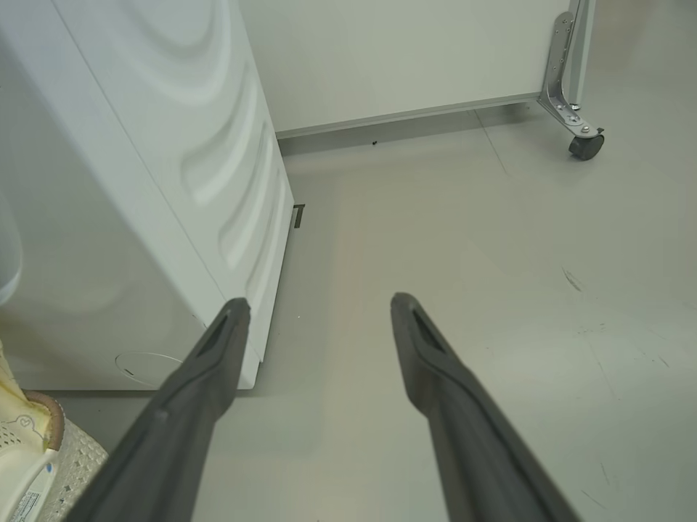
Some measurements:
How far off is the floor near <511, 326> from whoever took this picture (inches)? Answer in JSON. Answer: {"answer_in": 19.7}
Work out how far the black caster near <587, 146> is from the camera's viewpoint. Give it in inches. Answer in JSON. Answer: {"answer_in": 26.2}
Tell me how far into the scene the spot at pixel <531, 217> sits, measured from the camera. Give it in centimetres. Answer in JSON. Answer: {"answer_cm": 62.3}
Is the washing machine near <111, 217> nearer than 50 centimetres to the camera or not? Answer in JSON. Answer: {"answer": true}
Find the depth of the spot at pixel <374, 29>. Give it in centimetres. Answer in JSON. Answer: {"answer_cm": 64.1}
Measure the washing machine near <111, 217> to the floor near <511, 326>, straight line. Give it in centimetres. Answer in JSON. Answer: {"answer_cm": 48.7}
